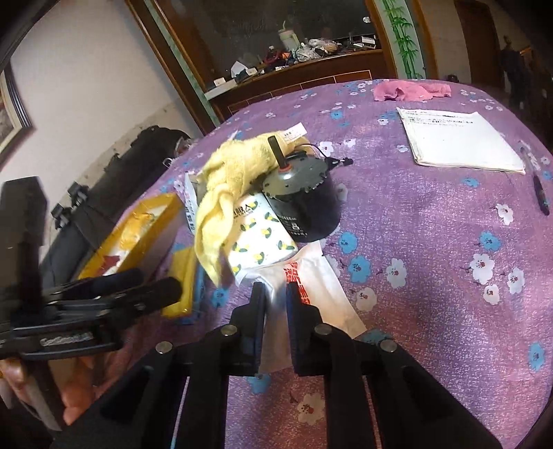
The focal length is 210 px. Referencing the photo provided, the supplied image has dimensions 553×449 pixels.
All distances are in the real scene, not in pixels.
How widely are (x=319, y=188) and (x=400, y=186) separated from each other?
0.097 meters

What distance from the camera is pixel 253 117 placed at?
0.575 metres

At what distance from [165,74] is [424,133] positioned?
211.2 centimetres

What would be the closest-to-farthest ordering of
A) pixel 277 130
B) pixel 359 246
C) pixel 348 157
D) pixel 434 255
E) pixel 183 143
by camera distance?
pixel 434 255 < pixel 359 246 < pixel 348 157 < pixel 277 130 < pixel 183 143

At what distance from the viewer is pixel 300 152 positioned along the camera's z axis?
186 mm

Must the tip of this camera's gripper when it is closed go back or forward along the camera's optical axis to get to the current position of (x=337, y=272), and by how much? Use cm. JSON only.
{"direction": "forward", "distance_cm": 2.7}

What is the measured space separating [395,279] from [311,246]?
76 mm

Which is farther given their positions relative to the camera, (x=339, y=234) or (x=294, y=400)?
(x=339, y=234)

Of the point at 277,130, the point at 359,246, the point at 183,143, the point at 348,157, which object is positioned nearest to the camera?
the point at 359,246

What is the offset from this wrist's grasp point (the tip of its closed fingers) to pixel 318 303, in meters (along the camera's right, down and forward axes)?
(0.028, 0.011, 0.006)

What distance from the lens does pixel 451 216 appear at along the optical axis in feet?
0.449

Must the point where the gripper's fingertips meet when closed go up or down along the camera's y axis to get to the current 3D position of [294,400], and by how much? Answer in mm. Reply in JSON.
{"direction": "down", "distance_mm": 68}

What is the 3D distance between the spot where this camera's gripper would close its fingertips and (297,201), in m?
0.067

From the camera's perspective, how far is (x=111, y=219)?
983mm

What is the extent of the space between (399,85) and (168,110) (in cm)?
184.2

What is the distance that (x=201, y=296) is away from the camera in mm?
184

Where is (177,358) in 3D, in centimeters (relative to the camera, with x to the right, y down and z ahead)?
(-3.8, 4.8, 6.4)

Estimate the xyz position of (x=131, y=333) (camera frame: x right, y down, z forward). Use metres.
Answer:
(-0.167, 0.118, 0.184)

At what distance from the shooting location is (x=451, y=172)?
0.164 metres

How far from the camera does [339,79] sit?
2.959ft

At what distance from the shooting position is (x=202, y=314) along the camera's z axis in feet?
0.577

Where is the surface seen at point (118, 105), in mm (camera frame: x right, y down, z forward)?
(-1214, -978, 1072)

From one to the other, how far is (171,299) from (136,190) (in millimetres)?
1318

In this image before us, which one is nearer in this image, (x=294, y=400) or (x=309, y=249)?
(x=294, y=400)

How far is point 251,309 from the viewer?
0.315 feet

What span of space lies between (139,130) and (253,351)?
1.839 meters

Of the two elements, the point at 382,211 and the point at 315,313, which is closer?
the point at 315,313
